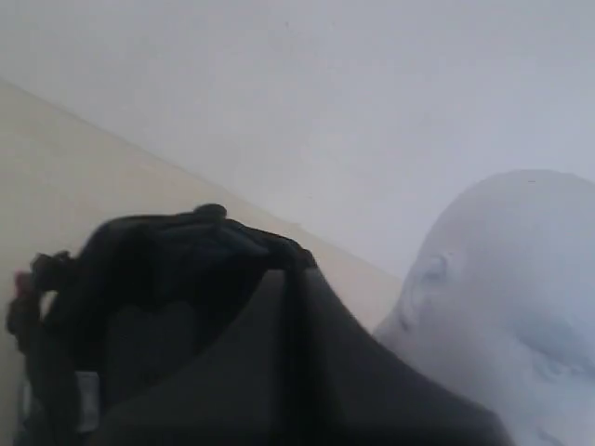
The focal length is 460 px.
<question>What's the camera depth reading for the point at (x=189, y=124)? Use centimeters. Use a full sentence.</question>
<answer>Seen from the camera, the point at (x=189, y=124) lies at a depth of 71.2 cm.</answer>
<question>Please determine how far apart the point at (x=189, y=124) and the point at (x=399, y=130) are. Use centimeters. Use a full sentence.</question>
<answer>In the real scene, the point at (x=189, y=124) and the point at (x=399, y=130) are separated by 33.7 cm, point to point.</answer>
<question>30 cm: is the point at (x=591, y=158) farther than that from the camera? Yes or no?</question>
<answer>Yes</answer>
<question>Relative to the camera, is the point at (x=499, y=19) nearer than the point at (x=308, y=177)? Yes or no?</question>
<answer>Yes</answer>
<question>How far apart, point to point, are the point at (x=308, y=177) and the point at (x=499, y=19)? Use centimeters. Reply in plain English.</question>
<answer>Straight-line distance, the point at (x=308, y=177) to the point at (x=499, y=19): 36.9 cm.</answer>
